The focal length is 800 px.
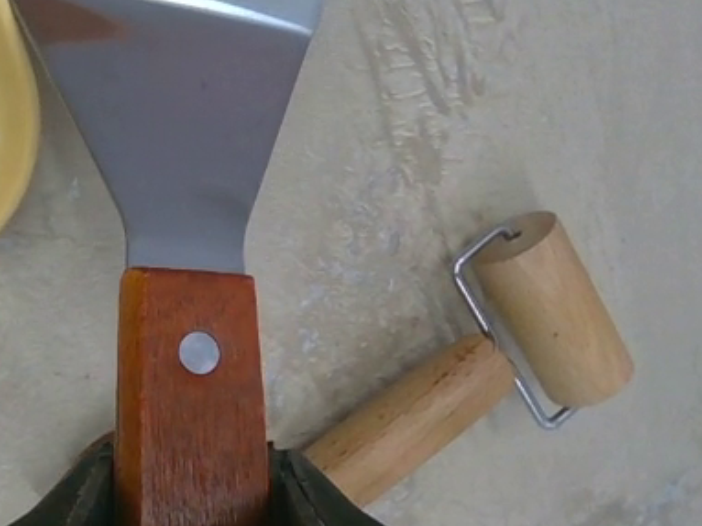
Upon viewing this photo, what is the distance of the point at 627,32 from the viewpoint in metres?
0.30

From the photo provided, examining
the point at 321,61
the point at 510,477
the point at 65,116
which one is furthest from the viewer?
the point at 510,477

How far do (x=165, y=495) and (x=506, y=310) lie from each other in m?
0.18

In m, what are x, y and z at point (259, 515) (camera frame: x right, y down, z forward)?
(-0.013, 0.036, 0.110)

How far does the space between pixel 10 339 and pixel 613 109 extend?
0.730ft

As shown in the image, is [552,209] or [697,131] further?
[697,131]

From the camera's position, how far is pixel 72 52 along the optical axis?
0.12 meters

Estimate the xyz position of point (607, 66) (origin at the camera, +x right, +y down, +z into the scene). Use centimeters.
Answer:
(8.6, -6.7, 29.7)

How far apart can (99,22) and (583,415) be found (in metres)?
0.28

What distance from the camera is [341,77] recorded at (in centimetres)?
23.1

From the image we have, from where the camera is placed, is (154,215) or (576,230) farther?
(576,230)

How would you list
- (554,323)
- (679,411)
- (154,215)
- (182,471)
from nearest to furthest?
(182,471) < (154,215) < (554,323) < (679,411)

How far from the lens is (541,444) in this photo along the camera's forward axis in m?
0.34

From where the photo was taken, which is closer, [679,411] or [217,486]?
[217,486]

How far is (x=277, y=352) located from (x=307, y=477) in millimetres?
128

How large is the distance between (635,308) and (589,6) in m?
0.13

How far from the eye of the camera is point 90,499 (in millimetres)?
100

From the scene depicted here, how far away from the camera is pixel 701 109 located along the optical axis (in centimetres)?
33.5

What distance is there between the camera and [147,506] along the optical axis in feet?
0.34

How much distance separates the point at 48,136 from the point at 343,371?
0.404 ft

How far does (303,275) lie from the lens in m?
0.24

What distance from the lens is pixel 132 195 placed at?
0.422ft

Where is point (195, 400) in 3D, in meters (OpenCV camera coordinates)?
(-0.023, 0.020, 0.113)
